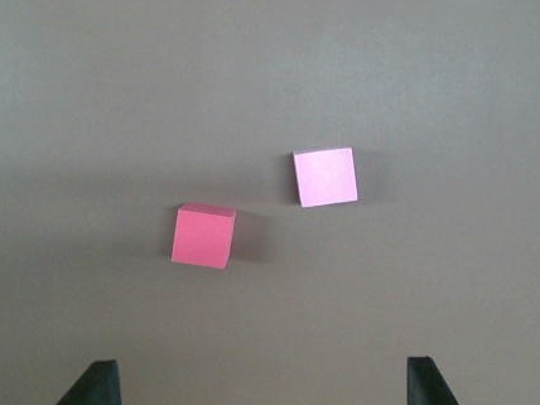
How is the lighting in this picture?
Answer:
The lighting is fairly dim and soft, with faint shadows beside the objects.
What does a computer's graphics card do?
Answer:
It processes and produces the images that are shown on the screen.
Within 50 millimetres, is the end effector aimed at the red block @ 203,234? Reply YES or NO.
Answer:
NO
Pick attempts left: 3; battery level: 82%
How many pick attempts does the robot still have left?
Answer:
3 pick attempts
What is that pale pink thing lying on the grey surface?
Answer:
It is a small light pink cube-shaped block.
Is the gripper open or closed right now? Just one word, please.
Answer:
Open
